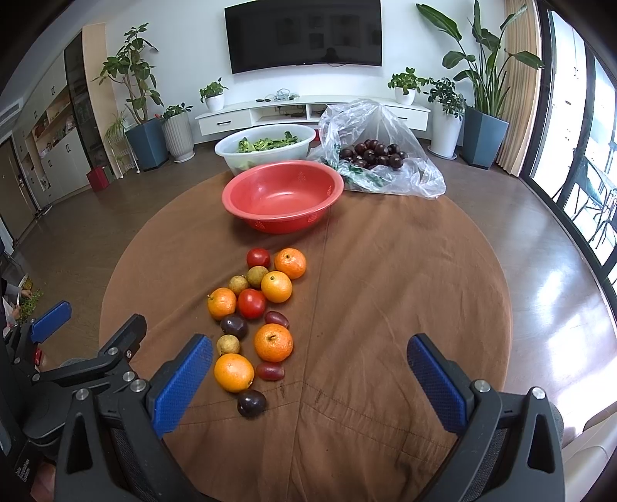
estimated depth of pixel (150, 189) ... 164.5 centimeters
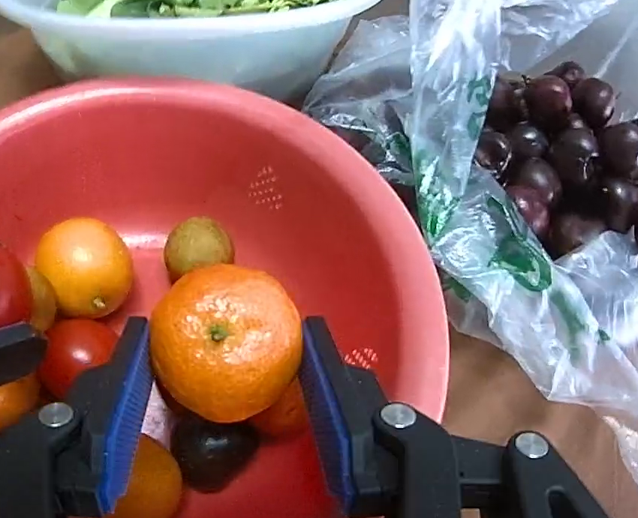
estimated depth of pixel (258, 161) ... 17.5 centimeters
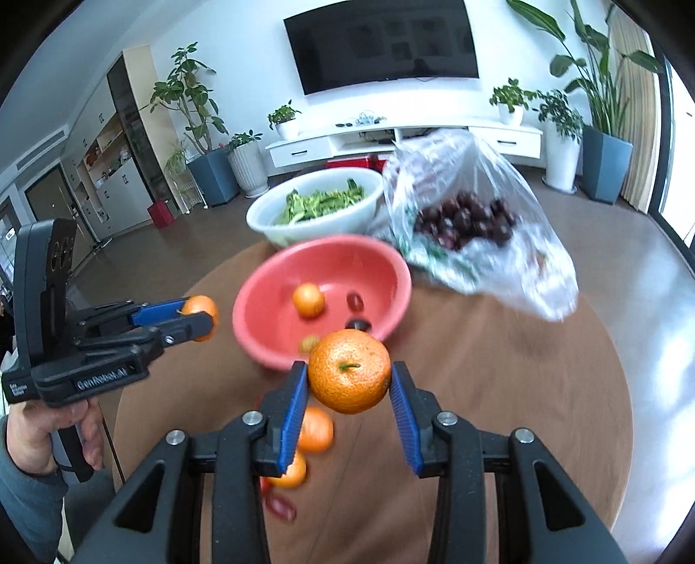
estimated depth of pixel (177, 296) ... 132.8 centimeters
